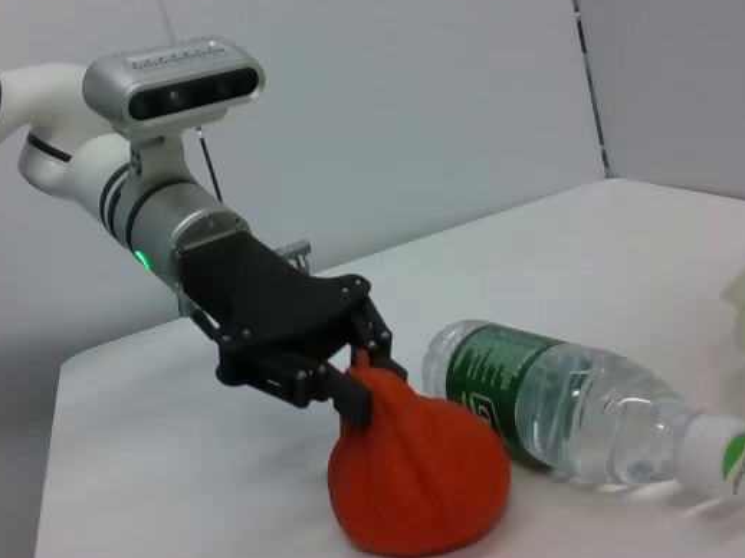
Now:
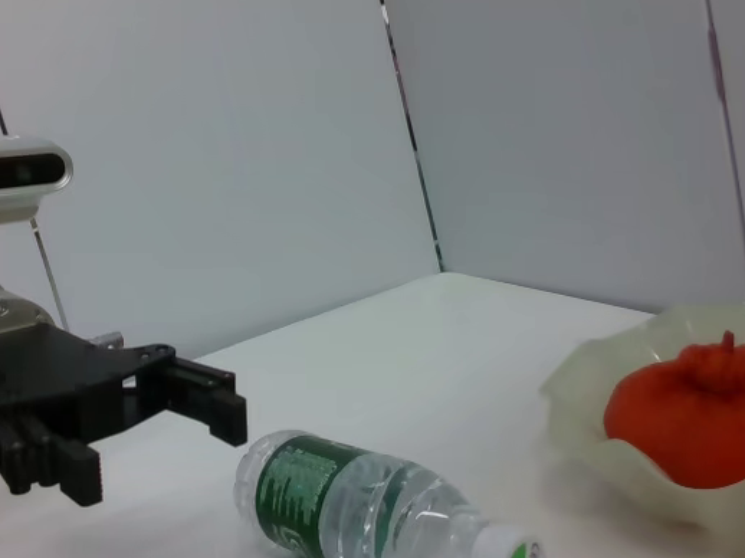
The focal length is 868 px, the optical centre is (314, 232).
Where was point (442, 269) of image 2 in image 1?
[608, 175]
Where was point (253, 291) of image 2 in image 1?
[410, 196]
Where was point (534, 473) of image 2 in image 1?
[732, 374]
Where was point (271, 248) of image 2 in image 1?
[428, 153]
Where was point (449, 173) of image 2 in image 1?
[621, 72]
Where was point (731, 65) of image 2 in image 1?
out of view
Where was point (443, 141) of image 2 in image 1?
[616, 38]
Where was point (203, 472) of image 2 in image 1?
hidden
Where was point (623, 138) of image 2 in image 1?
out of view
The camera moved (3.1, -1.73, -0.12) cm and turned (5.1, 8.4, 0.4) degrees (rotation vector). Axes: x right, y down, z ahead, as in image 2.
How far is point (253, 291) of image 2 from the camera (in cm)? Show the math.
Match in image 1: (410, 196)
Lens distortion: small
With the camera's turn undone = (410, 196) rotated by (-5.1, -8.4, -0.4) degrees = (282, 273)
Parallax in x = 282 − 253 = 29 px
Pixels from centre = 282 − 314 = -32 px
Depth = (focal length × move right − pixels from centre × move ahead) ÷ parallax = (868 × 3.1 − (-32) × (-0.12)) ÷ 29 = (2690.8 − 3.84) ÷ 29 = 2686.96 ÷ 29 = 92.7 cm
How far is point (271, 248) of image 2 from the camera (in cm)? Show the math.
Match in image 1: (428, 153)
Lens distortion: small
With the camera's turn undone = (428, 153) rotated by (-5.1, -8.4, -0.4) degrees = (300, 231)
Parallax in x = 300 − 271 = 29 px
Pixels from centre = 300 − 314 = -14 px
Depth = (focal length × move right − pixels from centre × move ahead) ÷ parallax = (868 × 3.1 − (-14) × (-0.12)) ÷ 29 = (2690.8 − 1.68) ÷ 29 = 2689.12 ÷ 29 = 92.7 cm
